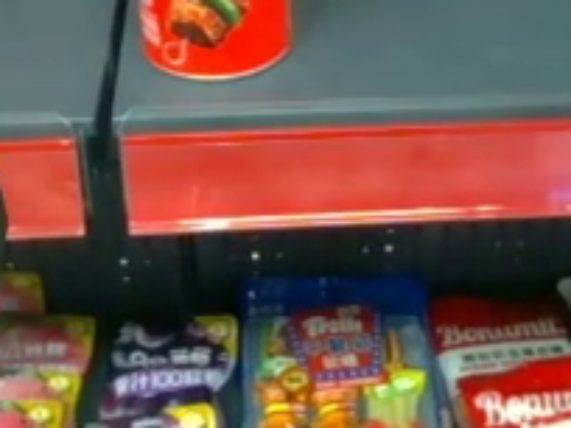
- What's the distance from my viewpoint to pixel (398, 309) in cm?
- The camera is 79 centimetres from pixel (398, 309).
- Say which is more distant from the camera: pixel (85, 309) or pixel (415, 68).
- Pixel (85, 309) is the farther one.
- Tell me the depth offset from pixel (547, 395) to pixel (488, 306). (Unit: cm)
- 11 centimetres, approximately.
